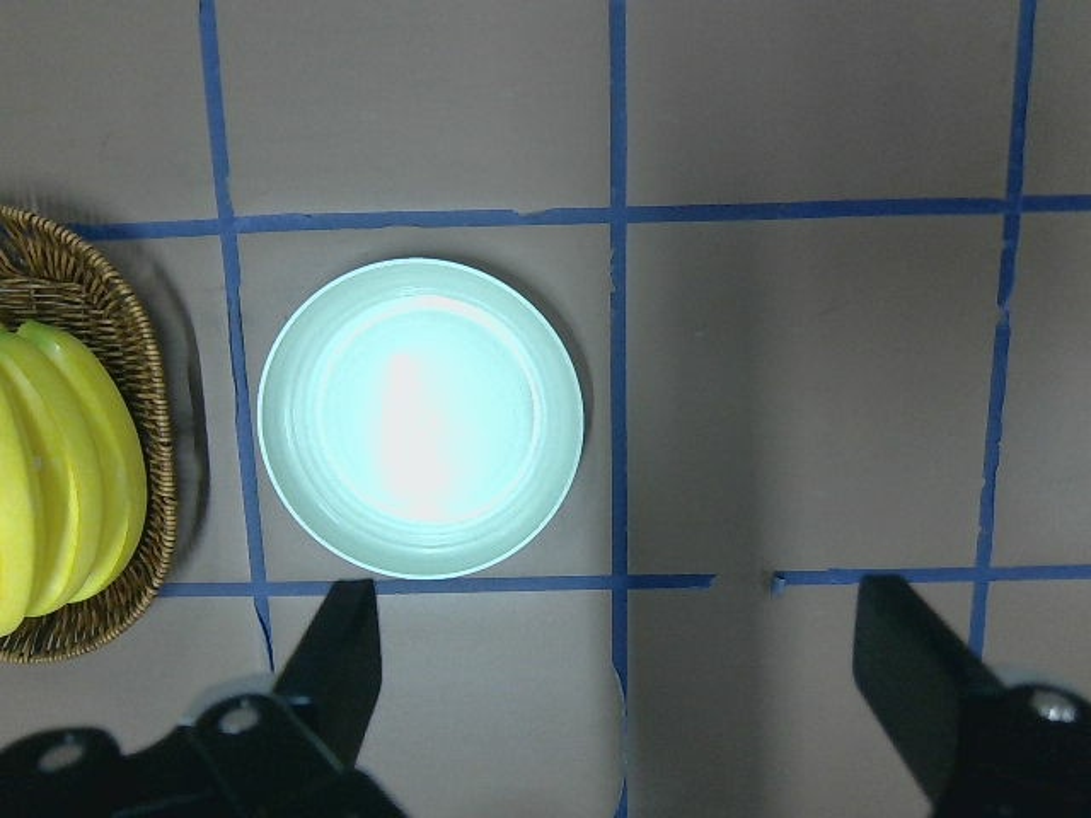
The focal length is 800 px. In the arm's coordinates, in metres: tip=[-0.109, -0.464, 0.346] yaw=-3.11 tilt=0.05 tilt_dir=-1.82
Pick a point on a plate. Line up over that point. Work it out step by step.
Plate: pixel (421, 404)
Spot straight below the gripper: (582, 382)
Error right in the picture: about -0.100 m
Error up in the picture: about -0.012 m
Picture right, in the arm's axes = (cos(yaw), sin(yaw)) = (cos(-3.11), sin(-3.11)) = (-1.000, -0.032)
Picture up, in the arm's axes = (-sin(yaw), cos(yaw)) = (0.032, -1.000)
Move = error right * picture right + error up * picture up = -0.100 * (-1.000, -0.032) + (-0.012) * (0.032, -1.000) = (0.100, 0.015) m
Target = tip + move = (-0.109, -0.464) + (0.100, 0.015) = (-0.009, -0.449) m
Length of the move = sqrt(0.100^2 + 0.015^2) = 0.101 m
Lined up already (within 0.02 m)? 0.101 >= 0.02, so no
